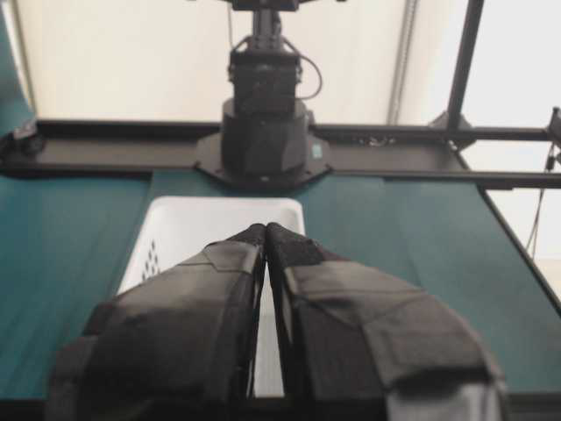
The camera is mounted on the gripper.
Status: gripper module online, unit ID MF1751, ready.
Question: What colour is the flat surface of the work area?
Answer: Dark teal

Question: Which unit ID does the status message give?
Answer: The unit ID is MF1751.

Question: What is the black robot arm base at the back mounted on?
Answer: A dark horizontal rail

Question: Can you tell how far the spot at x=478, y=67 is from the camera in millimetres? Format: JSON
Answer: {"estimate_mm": 1374}

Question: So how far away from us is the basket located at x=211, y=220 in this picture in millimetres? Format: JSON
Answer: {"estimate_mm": 533}

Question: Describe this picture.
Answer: Dark gripper fingers reach over a white, basket-like container on a teal work surface, with a black robot arm base mounted on a dark rail behind it.

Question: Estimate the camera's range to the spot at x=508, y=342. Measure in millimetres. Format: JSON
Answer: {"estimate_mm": 537}

